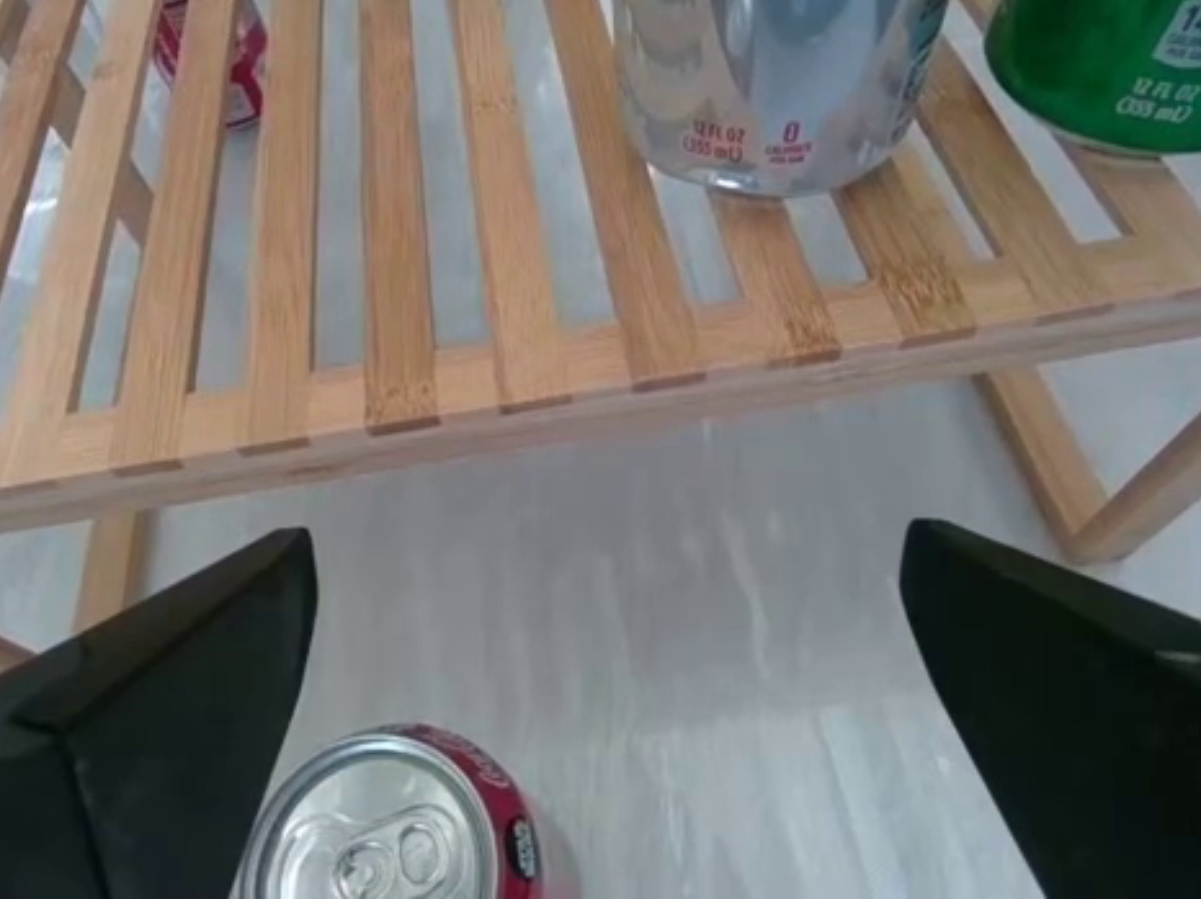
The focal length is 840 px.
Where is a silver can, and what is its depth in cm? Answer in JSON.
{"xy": [774, 60], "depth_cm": 15.2}
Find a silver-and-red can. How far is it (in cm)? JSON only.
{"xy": [395, 823], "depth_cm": 17.1}
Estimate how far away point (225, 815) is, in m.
0.081
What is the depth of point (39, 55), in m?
0.250
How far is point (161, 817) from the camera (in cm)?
7.0
